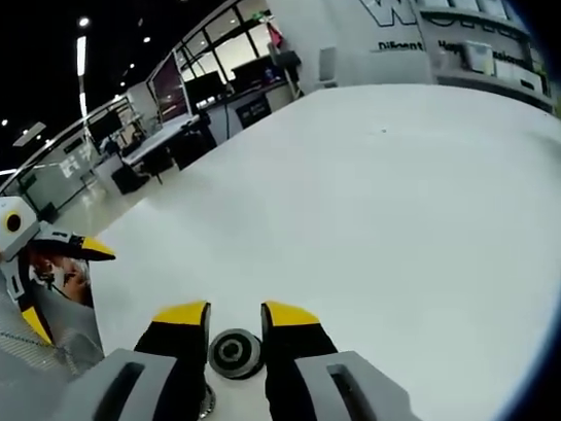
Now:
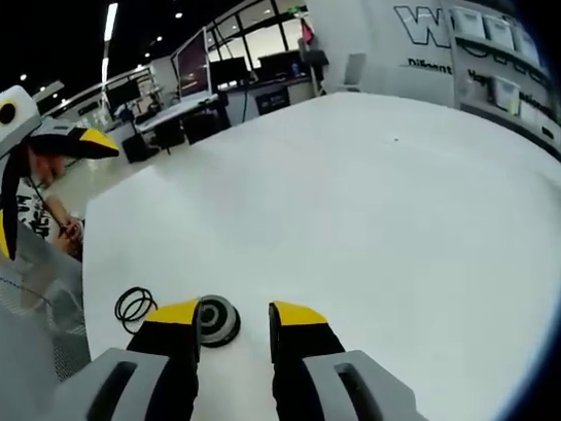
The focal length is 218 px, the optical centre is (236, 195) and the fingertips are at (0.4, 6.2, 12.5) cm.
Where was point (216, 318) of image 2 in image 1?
[240, 353]
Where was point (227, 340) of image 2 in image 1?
[250, 373]
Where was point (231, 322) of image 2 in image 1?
[255, 356]
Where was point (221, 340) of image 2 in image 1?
[246, 374]
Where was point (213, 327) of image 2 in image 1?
[238, 362]
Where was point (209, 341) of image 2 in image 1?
[234, 375]
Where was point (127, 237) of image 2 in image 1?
[133, 276]
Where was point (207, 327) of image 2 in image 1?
[232, 363]
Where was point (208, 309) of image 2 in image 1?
[231, 344]
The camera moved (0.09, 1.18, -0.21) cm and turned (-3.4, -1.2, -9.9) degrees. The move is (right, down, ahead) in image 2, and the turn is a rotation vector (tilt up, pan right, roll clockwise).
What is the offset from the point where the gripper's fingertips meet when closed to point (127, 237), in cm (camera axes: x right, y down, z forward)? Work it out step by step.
In image 1: (133, 276)
Lens distortion: too large to triangulate
Estimated depth ≈ 29.7 cm
Right of the camera ≈ -16.6 cm
Down from the camera ≈ 6.3 cm
Offset = (right, down, depth) - fingertips = (-16.6, 6.3, 29.7) - (0.4, 6.2, 12.5) = (-17.0, 0.1, 17.2) cm
Would closing now pinch that exact spot? no
